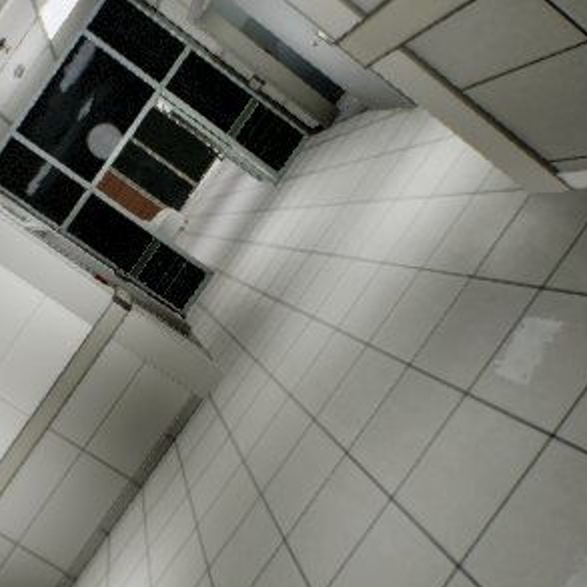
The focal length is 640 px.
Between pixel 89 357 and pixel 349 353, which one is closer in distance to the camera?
pixel 349 353

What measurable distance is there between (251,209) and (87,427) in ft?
16.1

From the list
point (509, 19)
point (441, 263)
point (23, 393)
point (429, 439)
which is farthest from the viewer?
point (23, 393)

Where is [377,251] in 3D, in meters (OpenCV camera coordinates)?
(0.51, -0.27, 4.31)

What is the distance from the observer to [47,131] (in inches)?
313

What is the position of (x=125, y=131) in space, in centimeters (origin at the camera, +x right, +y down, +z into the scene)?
(-226, -215, 822)

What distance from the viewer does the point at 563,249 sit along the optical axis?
107 inches

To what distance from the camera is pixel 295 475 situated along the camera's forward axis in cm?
334

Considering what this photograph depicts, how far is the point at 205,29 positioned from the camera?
756 centimetres

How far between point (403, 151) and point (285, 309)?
152 cm

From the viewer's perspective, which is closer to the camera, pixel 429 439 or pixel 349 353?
pixel 429 439

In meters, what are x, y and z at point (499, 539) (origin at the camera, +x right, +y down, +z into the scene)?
(0.60, 0.74, 2.06)

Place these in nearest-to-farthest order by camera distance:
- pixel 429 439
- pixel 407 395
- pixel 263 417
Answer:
pixel 429 439, pixel 407 395, pixel 263 417

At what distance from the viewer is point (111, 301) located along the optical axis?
203 inches

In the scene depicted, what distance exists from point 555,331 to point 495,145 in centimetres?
92

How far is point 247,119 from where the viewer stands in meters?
8.65

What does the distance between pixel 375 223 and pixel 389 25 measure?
7.39ft

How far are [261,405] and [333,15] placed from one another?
253cm

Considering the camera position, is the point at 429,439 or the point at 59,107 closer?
the point at 429,439

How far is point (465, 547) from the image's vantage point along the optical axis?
215 cm

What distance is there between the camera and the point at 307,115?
326 inches

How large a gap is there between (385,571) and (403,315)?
4.66 feet

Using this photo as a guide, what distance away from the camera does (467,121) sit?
288 centimetres
